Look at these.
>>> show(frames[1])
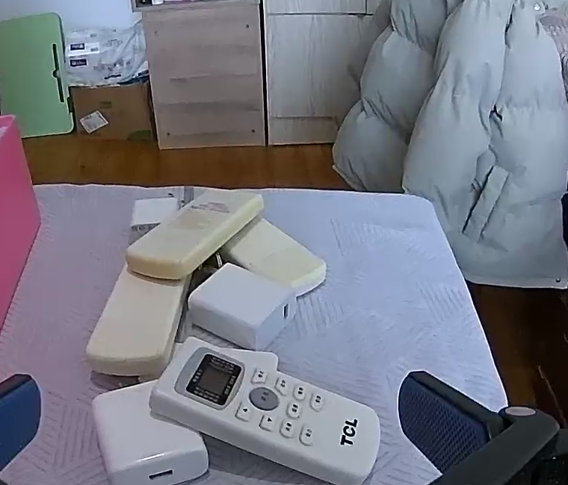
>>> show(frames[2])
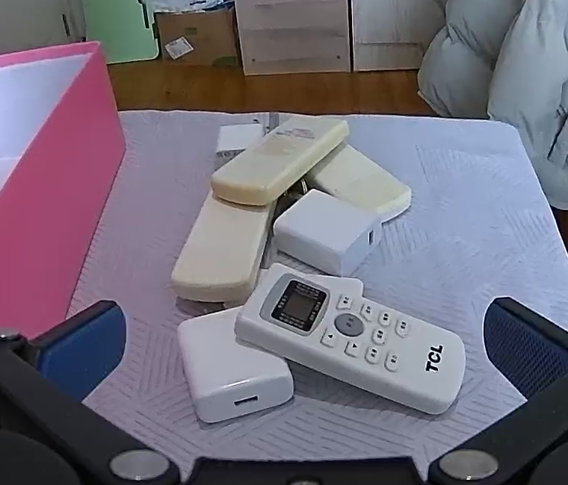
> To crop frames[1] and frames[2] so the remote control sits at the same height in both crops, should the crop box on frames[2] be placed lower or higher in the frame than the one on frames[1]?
higher
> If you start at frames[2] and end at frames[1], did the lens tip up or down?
up
